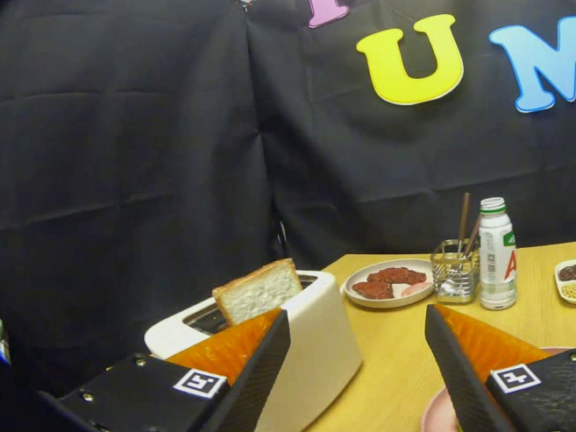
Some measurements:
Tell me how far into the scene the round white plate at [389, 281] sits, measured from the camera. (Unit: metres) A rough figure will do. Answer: 0.56 m
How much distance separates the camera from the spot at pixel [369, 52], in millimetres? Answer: 729 mm
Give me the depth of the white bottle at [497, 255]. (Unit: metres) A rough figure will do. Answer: 0.33 m
